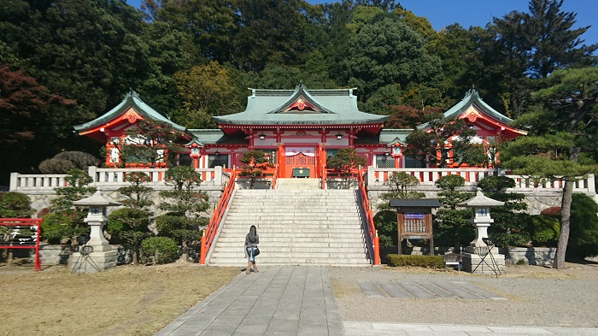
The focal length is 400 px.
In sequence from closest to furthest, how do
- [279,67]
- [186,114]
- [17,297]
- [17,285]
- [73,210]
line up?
[17,297], [17,285], [73,210], [186,114], [279,67]

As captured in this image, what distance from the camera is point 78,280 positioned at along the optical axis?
10641 millimetres

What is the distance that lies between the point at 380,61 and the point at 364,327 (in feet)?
139

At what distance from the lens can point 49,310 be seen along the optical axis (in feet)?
23.2

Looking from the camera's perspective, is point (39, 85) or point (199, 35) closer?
point (39, 85)

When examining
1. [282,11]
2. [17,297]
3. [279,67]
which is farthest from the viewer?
[282,11]

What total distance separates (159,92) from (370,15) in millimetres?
33428

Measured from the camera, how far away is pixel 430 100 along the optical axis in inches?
1588

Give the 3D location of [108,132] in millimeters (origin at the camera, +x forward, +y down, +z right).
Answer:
(24141, -2165, -11471)

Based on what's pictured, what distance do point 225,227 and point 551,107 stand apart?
12.6m

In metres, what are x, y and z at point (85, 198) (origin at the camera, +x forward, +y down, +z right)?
(13.44, 1.03, -7.19)

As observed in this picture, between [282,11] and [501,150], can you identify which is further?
[282,11]

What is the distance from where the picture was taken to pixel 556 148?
524 inches

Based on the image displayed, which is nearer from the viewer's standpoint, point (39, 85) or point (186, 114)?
point (39, 85)

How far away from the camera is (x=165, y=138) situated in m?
19.0

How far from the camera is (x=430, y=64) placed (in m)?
43.4

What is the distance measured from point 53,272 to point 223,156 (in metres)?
14.1

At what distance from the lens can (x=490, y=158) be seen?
20.0 m

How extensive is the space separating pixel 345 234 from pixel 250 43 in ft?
129

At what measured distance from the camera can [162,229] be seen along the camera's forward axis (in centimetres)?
1435

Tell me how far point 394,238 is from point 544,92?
702 centimetres

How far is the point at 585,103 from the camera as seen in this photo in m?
13.8

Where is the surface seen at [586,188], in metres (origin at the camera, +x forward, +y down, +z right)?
(16.05, 0.82, 11.53)
